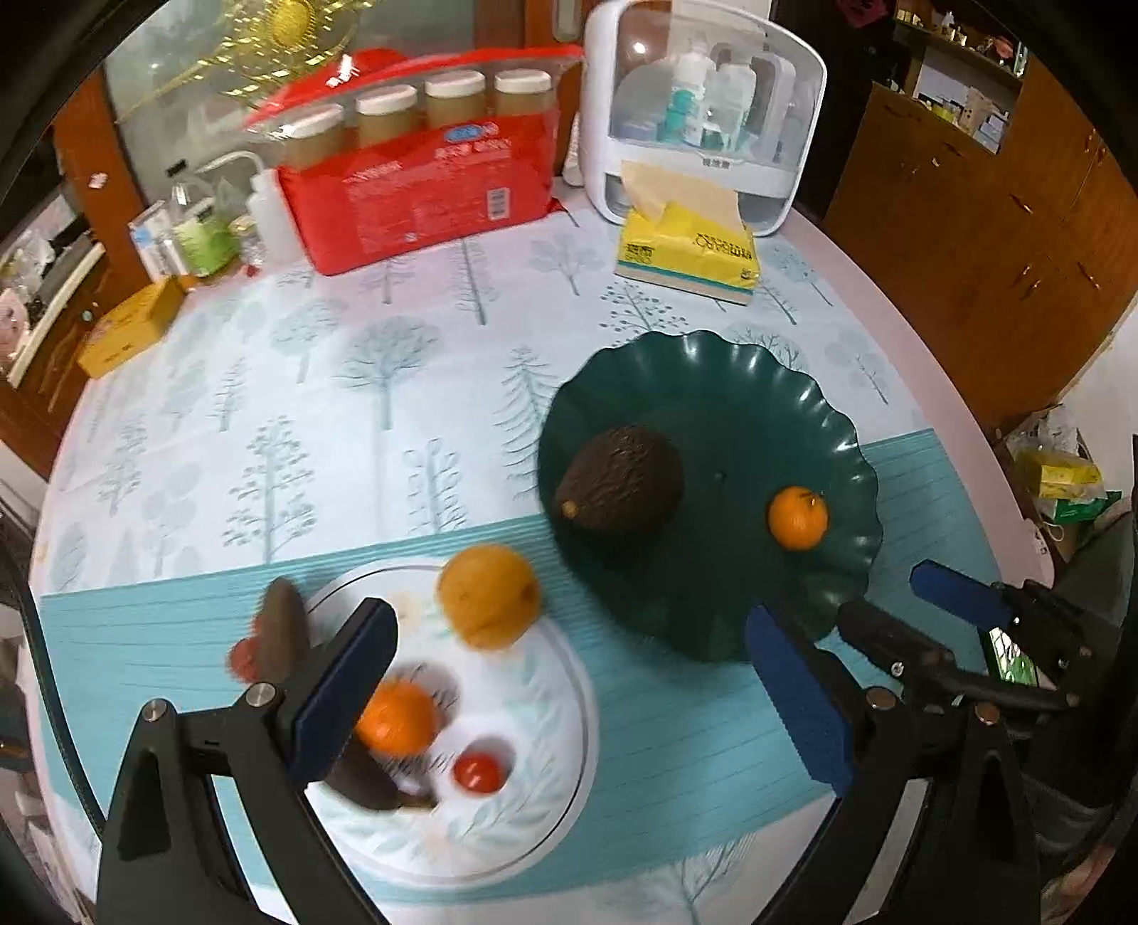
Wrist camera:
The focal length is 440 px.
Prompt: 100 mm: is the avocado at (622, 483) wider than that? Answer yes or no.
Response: no

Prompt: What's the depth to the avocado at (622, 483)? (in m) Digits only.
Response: 0.219

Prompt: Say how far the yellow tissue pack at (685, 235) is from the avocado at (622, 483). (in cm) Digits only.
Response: 26.5

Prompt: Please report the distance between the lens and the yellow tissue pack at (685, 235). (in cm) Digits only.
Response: 33.9

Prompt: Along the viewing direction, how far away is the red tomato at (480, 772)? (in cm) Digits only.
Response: 17.7

